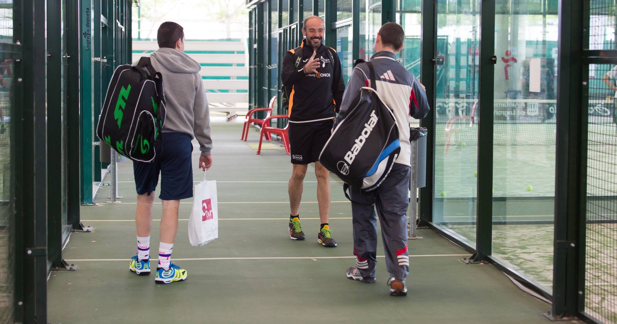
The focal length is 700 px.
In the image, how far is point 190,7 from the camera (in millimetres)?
45906

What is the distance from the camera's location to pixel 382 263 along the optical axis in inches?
192

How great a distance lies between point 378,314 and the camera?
3764mm

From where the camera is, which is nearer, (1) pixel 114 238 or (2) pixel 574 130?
(2) pixel 574 130

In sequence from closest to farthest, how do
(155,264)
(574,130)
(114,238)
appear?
1. (574,130)
2. (155,264)
3. (114,238)

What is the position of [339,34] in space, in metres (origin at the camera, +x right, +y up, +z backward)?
(0.45, 1.84, -10.17)

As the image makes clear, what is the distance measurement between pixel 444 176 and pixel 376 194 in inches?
76.3

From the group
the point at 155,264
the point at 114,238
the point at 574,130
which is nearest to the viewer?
the point at 574,130

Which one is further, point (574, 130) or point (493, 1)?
point (493, 1)

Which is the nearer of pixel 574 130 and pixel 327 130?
pixel 574 130

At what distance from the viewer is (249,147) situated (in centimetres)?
1397

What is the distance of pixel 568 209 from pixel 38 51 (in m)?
2.75

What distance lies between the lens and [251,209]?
23.1 feet

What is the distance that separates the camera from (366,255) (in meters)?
4.28

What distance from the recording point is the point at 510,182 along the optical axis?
18.6ft

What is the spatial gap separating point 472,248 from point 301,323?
6.63ft

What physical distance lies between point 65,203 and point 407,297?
9.97ft

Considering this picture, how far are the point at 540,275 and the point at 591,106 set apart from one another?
4.86 ft

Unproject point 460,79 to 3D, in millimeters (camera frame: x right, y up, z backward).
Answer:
(1194, 650, -5547)

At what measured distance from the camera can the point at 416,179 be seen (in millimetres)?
5523

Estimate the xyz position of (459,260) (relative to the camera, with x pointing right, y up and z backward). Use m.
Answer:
(1.06, -0.70, -4.97)

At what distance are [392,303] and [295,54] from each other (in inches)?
87.5

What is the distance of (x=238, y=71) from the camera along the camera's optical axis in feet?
83.5
